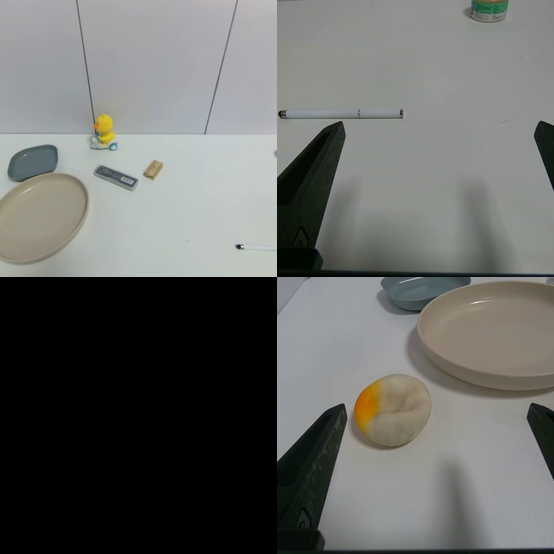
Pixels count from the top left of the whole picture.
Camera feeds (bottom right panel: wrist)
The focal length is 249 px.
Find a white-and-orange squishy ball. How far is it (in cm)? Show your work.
Position in the image: (393, 409)
Edge pixels: (368, 438), (418, 379)
Span in the image = √((418 - 368)² + (438 - 379)²) = 77 px
Real span ≈ 6.7 cm
Depth = focal length · real span / span in the image = 249 · 6.7 / 77 = 21.7 cm
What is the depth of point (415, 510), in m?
0.181
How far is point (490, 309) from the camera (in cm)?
34.9
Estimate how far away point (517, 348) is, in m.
0.289
